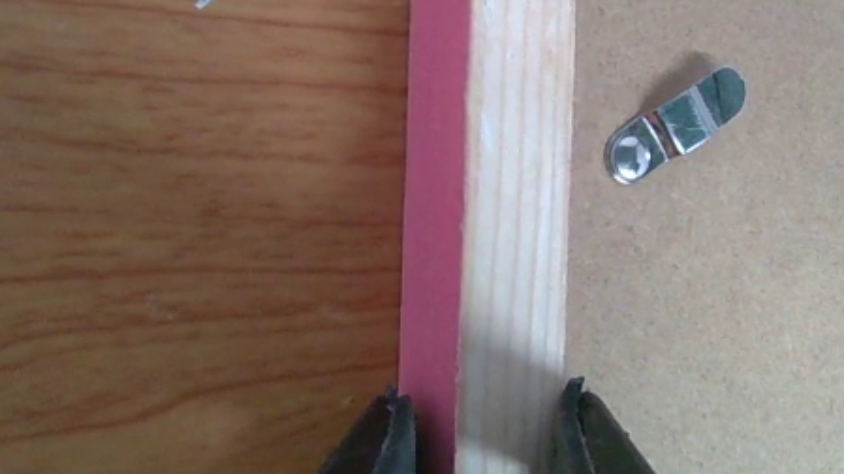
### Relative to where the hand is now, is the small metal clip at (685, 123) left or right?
Right

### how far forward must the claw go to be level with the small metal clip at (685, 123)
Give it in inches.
Approx. 1.1 inches

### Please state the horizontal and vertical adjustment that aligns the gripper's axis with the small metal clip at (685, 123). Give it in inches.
Right 1.1 inches, up 1.3 inches

